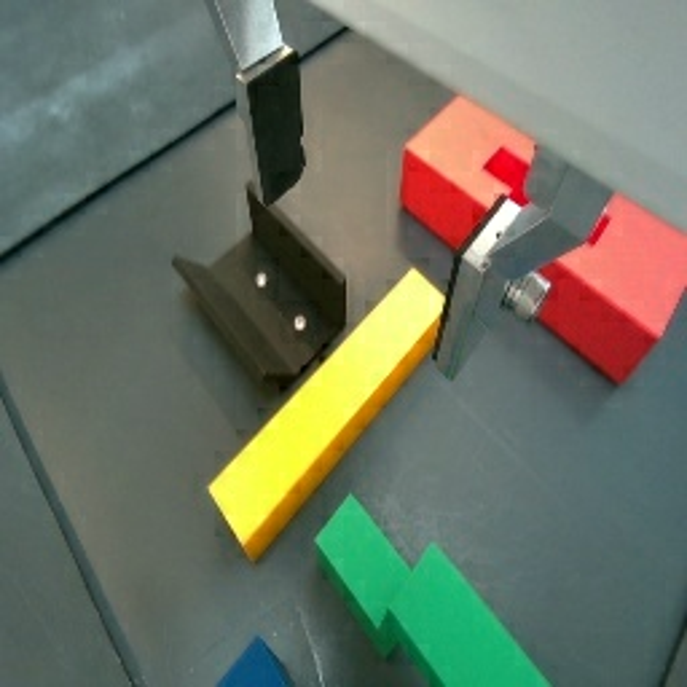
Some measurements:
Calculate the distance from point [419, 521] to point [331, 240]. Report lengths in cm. 21.3
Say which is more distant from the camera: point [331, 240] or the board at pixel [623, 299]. point [331, 240]
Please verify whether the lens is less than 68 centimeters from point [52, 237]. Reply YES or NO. YES
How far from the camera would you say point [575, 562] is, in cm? 27.8
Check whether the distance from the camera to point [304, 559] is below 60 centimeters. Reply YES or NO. YES
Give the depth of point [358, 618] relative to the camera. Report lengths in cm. 25.6
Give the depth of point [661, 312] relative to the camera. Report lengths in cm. 29.8
